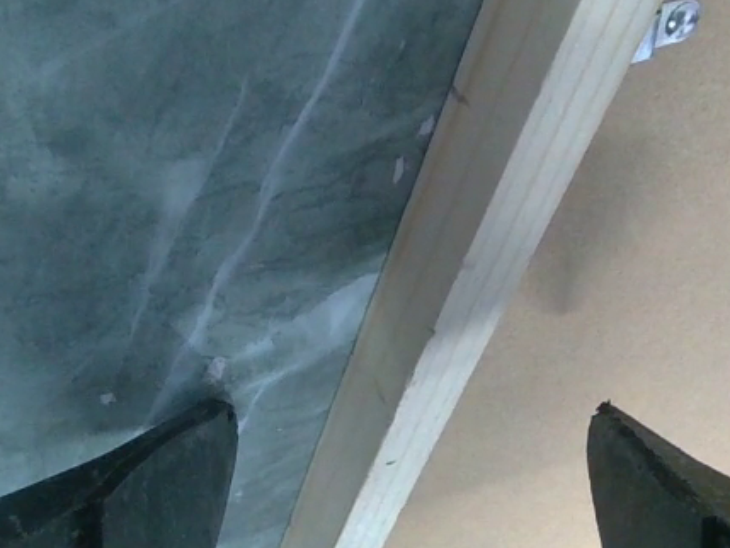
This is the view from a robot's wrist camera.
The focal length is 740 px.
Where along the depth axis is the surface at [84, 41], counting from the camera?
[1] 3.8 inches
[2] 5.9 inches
[1]
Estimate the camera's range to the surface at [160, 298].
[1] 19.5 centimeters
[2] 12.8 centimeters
[2]
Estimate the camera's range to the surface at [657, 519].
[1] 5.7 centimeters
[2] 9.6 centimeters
[2]
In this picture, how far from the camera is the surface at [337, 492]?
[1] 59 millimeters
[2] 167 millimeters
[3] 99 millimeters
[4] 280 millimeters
[2]
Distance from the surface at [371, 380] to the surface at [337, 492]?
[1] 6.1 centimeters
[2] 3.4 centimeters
[2]
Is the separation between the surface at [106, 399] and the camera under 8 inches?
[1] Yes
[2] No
[1]
